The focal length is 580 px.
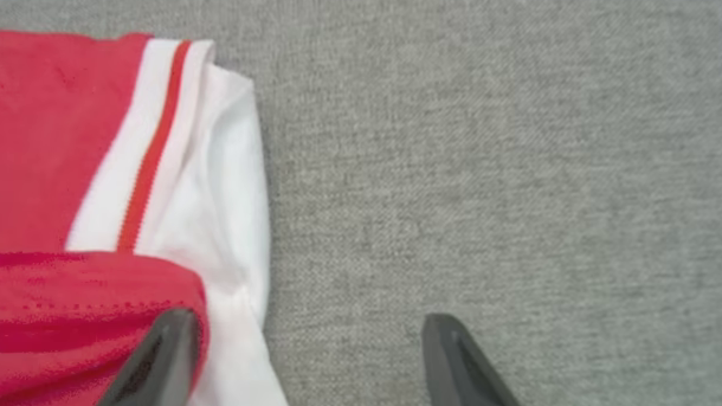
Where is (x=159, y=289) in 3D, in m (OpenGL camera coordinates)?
(-0.037, -0.016, -0.102)

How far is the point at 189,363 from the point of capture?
95mm

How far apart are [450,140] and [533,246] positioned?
0.029 metres

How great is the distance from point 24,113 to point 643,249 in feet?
0.455

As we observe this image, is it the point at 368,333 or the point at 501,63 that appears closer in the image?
the point at 368,333

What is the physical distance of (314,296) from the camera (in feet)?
0.387

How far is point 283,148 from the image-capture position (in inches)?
5.26

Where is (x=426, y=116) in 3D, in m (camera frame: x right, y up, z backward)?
(0.014, 0.019, -0.134)

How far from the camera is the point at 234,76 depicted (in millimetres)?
132

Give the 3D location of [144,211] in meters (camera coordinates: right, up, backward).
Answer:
(-0.043, -0.002, -0.113)

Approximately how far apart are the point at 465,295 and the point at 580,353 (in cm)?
2.3

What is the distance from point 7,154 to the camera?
0.127 m

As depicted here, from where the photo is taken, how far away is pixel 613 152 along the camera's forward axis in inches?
5.02

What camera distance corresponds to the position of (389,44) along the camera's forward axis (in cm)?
14.4

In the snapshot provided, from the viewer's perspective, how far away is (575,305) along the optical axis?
0.114 metres

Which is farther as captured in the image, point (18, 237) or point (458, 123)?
point (458, 123)

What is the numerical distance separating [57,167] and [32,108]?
22mm

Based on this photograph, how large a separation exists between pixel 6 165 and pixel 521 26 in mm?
122

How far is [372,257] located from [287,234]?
0.019 meters

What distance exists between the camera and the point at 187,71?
133mm
